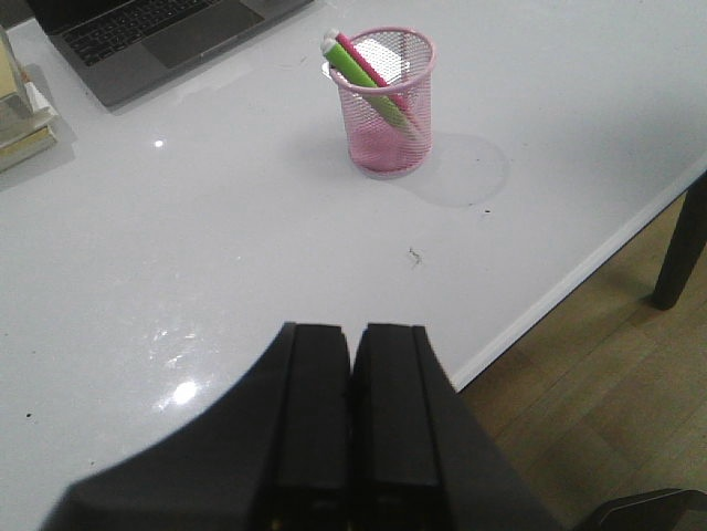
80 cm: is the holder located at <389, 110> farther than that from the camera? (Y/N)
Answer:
N
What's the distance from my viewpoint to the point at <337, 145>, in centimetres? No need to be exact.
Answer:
The camera is 54 cm from the point at <337, 145>.
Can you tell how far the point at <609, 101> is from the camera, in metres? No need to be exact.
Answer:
Roughly 0.52 m.
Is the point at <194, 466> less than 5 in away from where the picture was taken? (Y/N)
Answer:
Y
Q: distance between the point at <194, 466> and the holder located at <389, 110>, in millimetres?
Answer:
approx 399 mm
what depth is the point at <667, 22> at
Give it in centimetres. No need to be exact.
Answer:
Looks like 58 cm.
